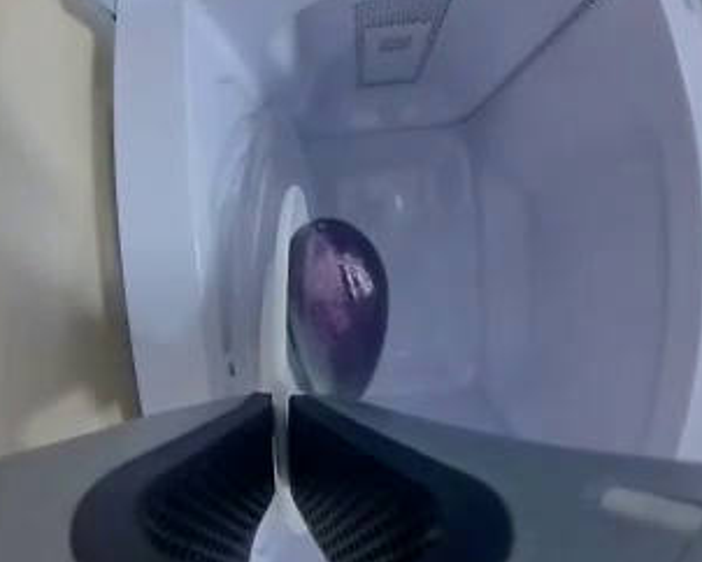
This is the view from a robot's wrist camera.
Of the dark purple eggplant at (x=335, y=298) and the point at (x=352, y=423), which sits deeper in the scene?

The dark purple eggplant at (x=335, y=298) sits farther back.

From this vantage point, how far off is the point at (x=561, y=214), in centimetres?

21.7 centimetres or so.

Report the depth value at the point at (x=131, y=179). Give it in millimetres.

I'd say 102 millimetres.

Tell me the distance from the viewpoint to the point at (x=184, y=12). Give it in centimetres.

Depth: 9.3 centimetres.

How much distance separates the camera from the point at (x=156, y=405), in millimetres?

I'd estimate 114 millimetres.

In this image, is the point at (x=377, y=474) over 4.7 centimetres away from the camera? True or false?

true

